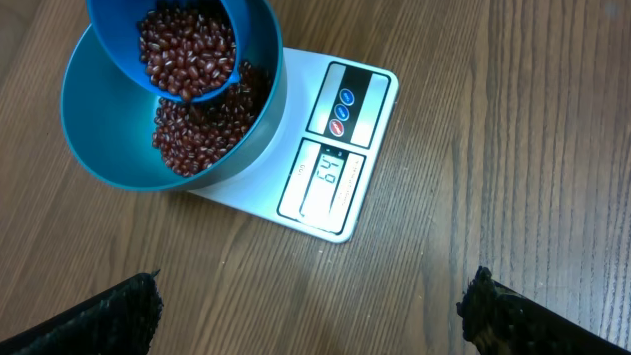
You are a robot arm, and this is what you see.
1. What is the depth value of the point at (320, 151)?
About 268 mm.
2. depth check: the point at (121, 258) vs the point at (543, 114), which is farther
The point at (121, 258).
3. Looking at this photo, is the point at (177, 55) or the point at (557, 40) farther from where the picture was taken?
The point at (557, 40).
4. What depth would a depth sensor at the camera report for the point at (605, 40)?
About 258 mm.
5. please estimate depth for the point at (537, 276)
About 230 mm.
